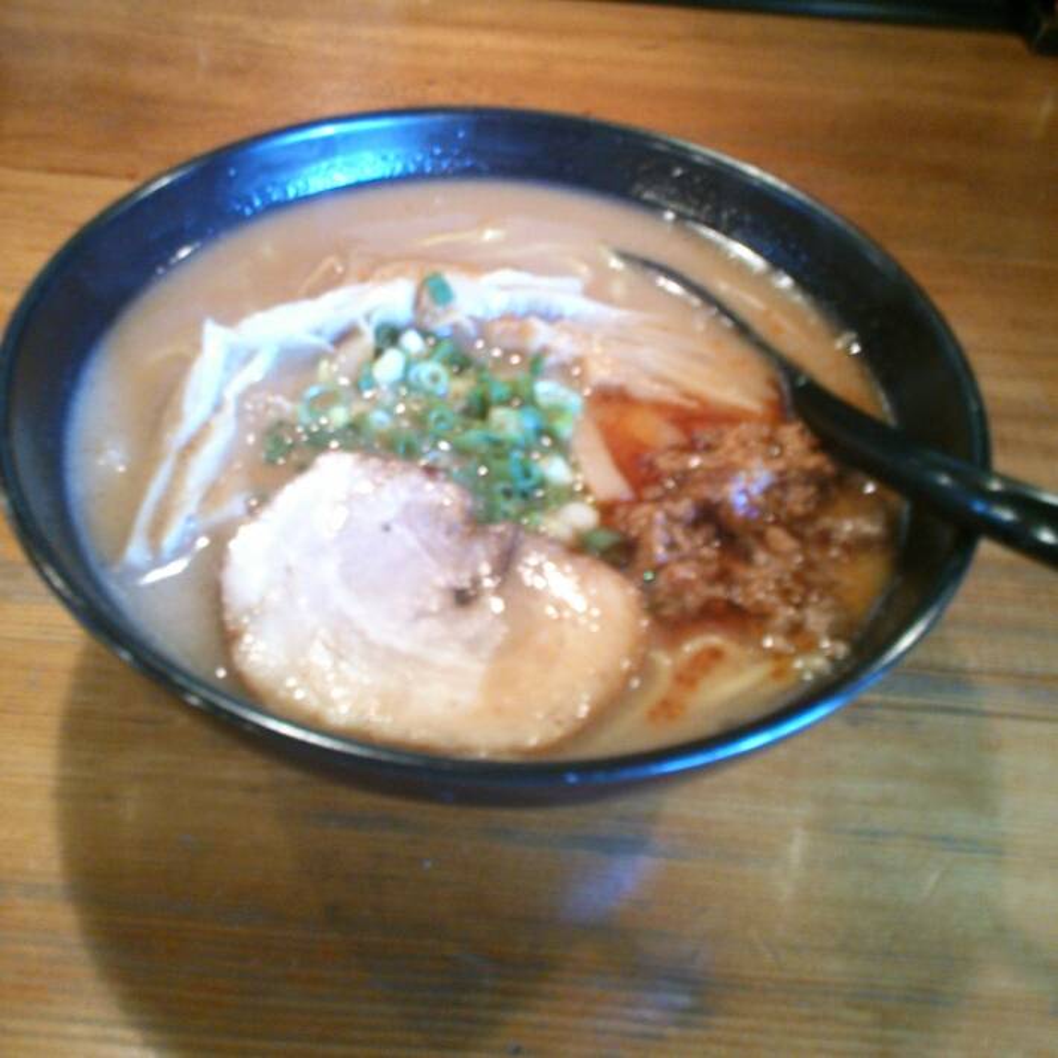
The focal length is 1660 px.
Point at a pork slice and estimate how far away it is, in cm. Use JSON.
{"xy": [420, 614], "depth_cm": 35.9}
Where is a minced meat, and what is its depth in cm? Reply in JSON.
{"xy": [748, 532], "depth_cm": 37.7}
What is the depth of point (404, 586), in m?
0.363
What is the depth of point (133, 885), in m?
0.345
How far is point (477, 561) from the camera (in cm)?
36.9
